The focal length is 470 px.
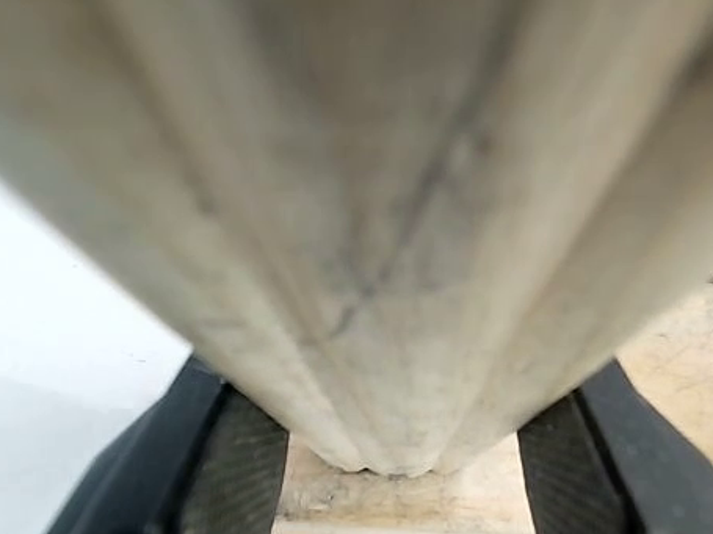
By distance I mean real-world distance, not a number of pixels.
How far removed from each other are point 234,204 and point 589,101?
0.03 meters

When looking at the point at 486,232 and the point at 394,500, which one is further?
the point at 394,500

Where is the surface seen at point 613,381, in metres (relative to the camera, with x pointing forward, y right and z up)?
(0.064, 0.037, -0.016)

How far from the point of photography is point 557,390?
0.210 feet

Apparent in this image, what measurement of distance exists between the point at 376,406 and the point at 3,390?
0.11 m

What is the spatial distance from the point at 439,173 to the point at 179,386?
0.05 metres

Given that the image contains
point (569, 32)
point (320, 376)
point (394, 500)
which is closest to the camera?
point (569, 32)

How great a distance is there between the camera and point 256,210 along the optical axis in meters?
0.05

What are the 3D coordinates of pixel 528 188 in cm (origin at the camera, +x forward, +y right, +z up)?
(4.2, 1.6, 0.7)

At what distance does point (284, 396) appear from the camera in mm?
67

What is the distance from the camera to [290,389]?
0.214 feet

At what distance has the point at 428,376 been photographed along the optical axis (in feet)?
0.20

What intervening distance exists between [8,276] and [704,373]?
20.5 cm

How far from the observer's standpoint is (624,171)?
41 millimetres

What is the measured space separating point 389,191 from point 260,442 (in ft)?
0.16

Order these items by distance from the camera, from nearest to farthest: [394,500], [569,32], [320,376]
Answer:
1. [569,32]
2. [320,376]
3. [394,500]

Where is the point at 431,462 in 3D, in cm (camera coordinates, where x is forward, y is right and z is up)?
(8.6, 1.4, -3.6)

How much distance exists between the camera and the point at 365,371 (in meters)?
0.06

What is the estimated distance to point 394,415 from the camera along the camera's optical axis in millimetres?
67

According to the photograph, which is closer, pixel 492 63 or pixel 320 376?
pixel 492 63

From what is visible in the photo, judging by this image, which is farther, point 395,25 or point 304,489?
point 304,489

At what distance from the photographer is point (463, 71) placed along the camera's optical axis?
0.04m

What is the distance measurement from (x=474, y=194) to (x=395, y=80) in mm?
12
